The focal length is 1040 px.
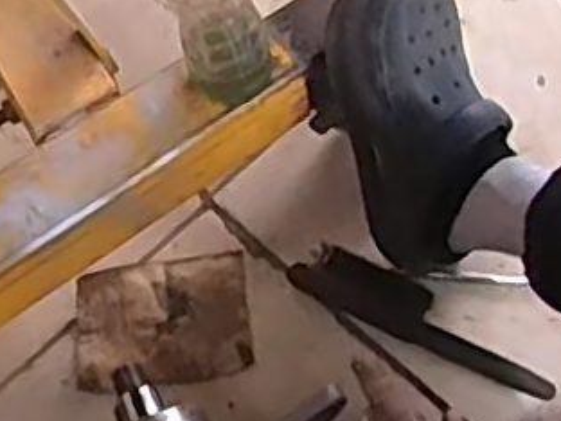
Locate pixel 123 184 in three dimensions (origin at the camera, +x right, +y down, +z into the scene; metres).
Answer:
(-0.112, -0.020, 0.773)

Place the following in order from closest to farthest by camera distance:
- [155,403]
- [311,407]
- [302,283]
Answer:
[311,407], [155,403], [302,283]

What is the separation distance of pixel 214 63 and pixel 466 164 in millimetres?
211

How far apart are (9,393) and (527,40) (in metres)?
0.56

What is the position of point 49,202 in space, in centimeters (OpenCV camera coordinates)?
(-16.4, -0.7, 77.8)

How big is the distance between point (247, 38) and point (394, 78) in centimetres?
11.6

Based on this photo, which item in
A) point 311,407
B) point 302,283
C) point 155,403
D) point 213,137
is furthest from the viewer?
point 302,283

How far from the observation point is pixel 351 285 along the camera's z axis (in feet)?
2.87

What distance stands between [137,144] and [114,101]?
2.13 inches

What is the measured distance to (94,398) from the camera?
2.894 ft

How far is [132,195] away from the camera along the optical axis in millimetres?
789

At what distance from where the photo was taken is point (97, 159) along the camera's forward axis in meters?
0.79

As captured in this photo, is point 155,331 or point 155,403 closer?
point 155,403

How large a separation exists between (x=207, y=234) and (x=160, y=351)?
0.11 metres

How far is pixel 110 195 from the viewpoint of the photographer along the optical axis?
0.78m

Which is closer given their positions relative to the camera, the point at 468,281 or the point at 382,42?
the point at 382,42

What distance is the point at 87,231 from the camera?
0.79m

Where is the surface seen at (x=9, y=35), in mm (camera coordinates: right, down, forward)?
(-211, -139, 851)

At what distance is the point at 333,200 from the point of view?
93.3cm

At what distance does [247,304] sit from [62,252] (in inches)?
6.99

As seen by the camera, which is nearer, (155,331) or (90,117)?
(90,117)

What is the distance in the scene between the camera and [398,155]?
32.17 inches

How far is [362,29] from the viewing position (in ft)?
2.50
